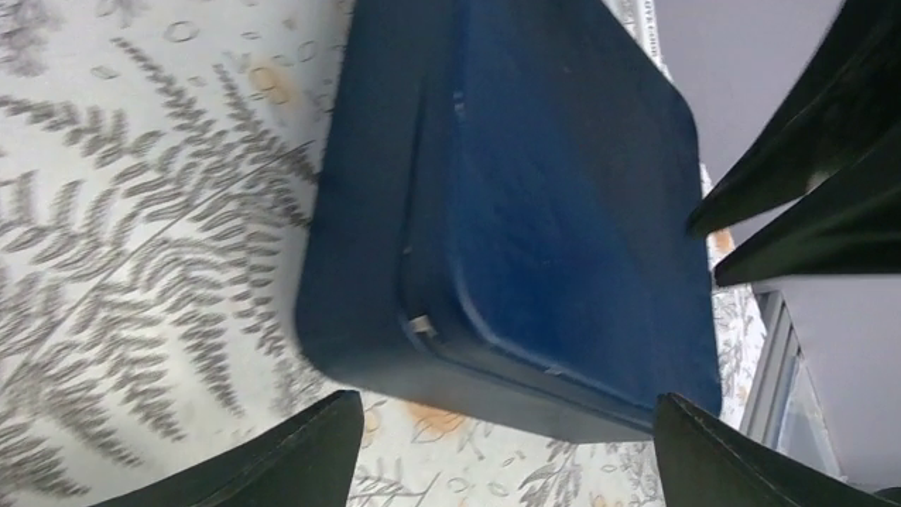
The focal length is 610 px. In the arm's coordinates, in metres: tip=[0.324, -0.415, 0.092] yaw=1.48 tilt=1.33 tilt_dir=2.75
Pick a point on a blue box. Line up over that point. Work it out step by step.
Blue box: at (503, 297)
Going straight down, the gripper lands at: (316, 432)
Error right in the picture ≈ 0.010 m
Error up in the picture ≈ 0.033 m
Picture right, in the arm's axes = (cos(yaw), sin(yaw)) = (cos(1.48), sin(1.48)) = (0.091, 0.996)
Picture up, in the arm's axes = (-sin(yaw), cos(yaw)) = (-0.996, 0.091)
Move = error right × picture right + error up × picture up = 0.010 × (0.091, 0.996) + 0.033 × (-0.996, 0.091) = (-0.032, 0.013) m
New position = tip + move = (0.324, -0.415) + (-0.032, 0.013) = (0.292, -0.402) m
Length of the move = √((-0.032)² + 0.013²) = 0.035 m
Lined up before moving (within 0.02 m)? 0.035 ≥ 0.02, so no
